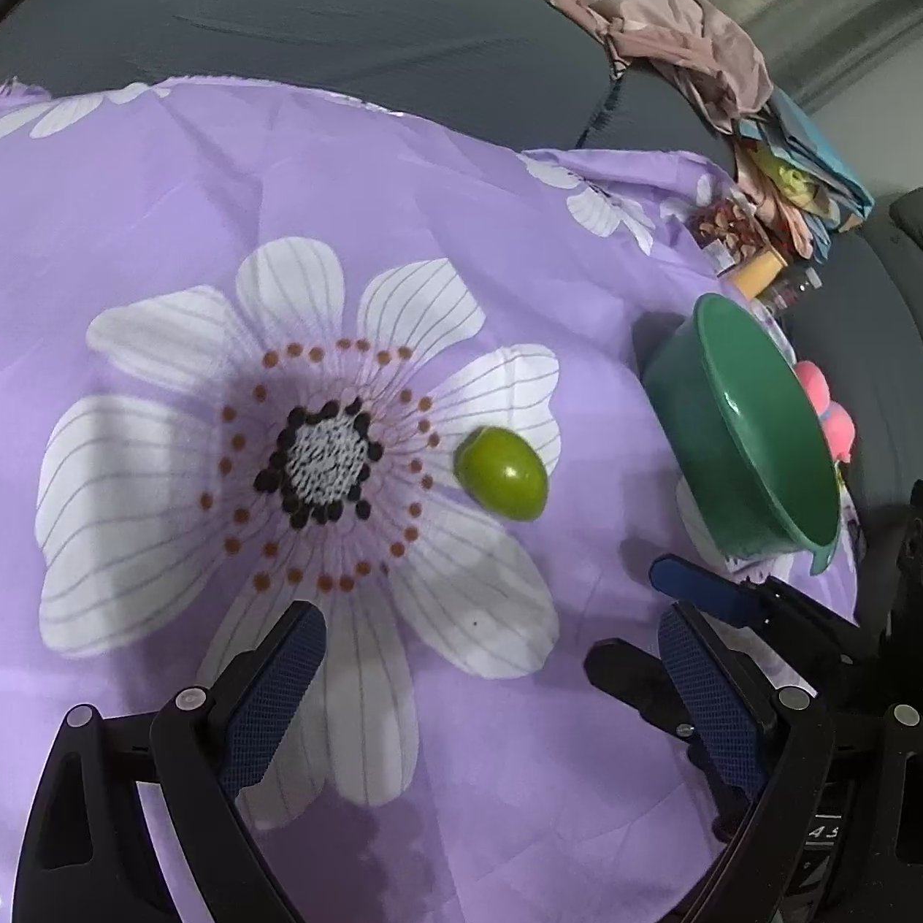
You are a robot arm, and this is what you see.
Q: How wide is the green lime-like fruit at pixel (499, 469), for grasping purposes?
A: 3.3 cm
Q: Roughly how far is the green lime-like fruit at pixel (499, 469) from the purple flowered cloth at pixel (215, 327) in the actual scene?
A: 12.8 cm
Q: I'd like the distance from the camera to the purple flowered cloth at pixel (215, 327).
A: 13.6 cm
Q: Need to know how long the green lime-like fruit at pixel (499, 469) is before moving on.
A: 4.6 cm
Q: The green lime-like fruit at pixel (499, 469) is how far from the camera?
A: 18.8 cm
